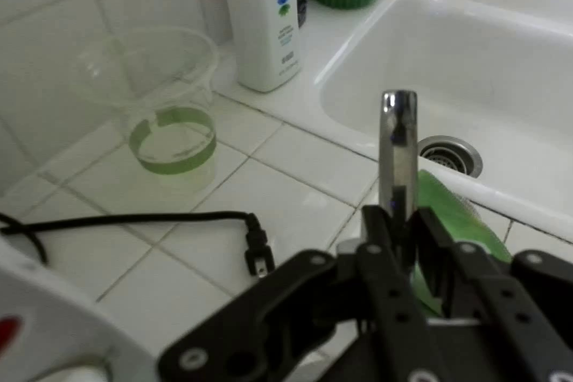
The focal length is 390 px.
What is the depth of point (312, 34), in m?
0.51
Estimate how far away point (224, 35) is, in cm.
47.5
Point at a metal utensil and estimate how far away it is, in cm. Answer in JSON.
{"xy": [398, 145], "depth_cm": 16.3}
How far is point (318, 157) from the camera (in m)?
0.37
